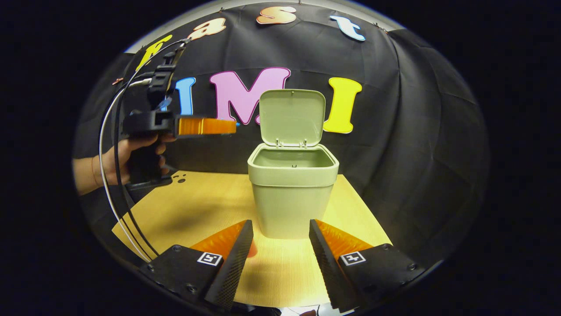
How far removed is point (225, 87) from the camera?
495 mm

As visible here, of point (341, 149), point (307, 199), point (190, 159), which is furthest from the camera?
point (190, 159)

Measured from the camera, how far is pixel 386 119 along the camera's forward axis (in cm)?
54.4

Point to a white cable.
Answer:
(104, 178)

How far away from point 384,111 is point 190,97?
0.960 metres

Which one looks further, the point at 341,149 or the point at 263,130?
the point at 341,149

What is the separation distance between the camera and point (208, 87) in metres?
0.488

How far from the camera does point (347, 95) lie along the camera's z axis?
50.3cm

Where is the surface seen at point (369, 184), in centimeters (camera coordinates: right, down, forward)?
(55.2, 15.6, 73.3)

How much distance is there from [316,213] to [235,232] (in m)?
0.254

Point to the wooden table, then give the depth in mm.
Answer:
(197, 206), 518 mm

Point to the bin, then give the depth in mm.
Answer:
(291, 197), 296 mm

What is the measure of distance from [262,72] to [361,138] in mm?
587

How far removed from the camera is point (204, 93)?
0.500m

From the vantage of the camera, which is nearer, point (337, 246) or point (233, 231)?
point (337, 246)

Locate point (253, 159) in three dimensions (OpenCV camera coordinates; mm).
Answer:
(-62, -9, 326)

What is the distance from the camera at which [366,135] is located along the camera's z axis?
0.613 metres

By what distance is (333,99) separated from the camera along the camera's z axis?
52.2cm

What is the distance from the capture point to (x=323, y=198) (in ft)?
0.971

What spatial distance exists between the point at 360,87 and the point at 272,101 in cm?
44.0
